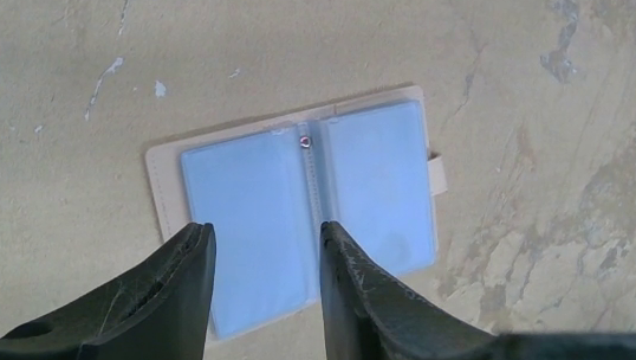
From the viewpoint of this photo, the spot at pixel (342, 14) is 26 cm away.
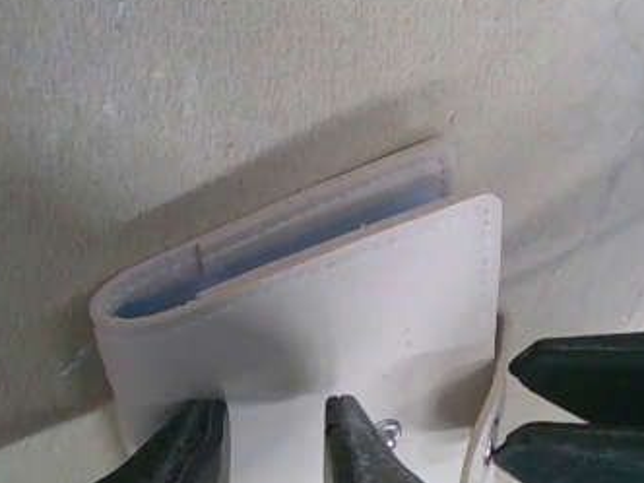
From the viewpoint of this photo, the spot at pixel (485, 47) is 17 cm away.
